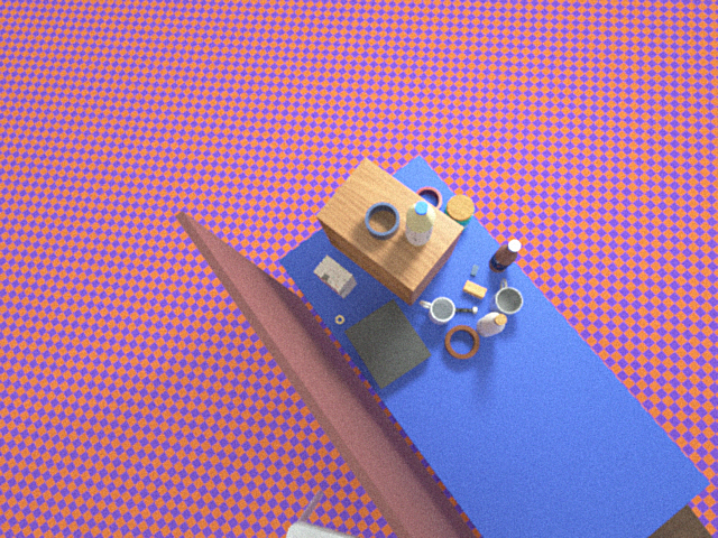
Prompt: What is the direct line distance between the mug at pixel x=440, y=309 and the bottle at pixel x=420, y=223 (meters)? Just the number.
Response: 0.49

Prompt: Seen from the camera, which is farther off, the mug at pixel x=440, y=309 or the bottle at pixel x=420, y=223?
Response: mug

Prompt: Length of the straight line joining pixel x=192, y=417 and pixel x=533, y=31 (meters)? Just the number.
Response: 2.52

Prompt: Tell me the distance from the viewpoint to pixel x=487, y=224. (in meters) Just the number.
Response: 2.19

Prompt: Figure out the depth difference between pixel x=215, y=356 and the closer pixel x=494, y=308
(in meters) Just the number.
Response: 0.72

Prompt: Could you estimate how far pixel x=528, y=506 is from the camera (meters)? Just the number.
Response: 1.36

